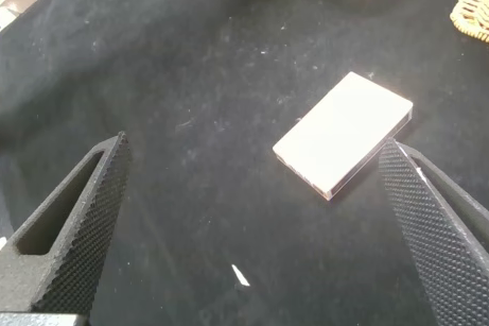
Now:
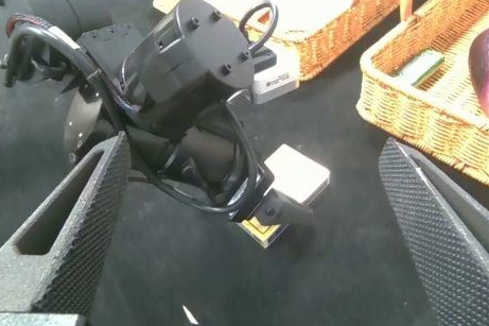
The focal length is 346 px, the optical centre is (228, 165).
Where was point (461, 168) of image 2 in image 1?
out of view
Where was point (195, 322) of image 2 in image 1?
[246, 283]
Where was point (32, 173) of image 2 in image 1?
[75, 123]
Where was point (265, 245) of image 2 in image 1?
[328, 197]
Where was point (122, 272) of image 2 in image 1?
[167, 226]
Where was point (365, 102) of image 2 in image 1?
[465, 7]
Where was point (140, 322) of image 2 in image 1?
[187, 280]
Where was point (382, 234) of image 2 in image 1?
[487, 182]
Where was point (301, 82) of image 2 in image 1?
out of view
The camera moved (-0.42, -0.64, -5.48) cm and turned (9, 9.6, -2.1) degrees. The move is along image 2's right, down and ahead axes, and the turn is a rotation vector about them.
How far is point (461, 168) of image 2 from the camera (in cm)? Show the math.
Same point in image 1: out of view, so can't triangulate
Estimated depth ≈ 32.2 cm
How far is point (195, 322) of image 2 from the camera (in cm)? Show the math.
Same point in image 1: (246, 283)
Lens distortion: small
Corrected for the turn = (246, 283) rotated by (-9, -9.6, 2.1) degrees = (181, 348)
Shift in y = 348 - 322 = 26 px
Pixels from centre = 348 - 165 = 183 px
Depth = (focal length × move down - pixels from centre × move ahead) / shift = (346 × (-0.64) - 183 × (-5.48)) / 26 = (-221.44 - (-1002.84)) / 26 = 781.4 / 26 = 30.1 cm
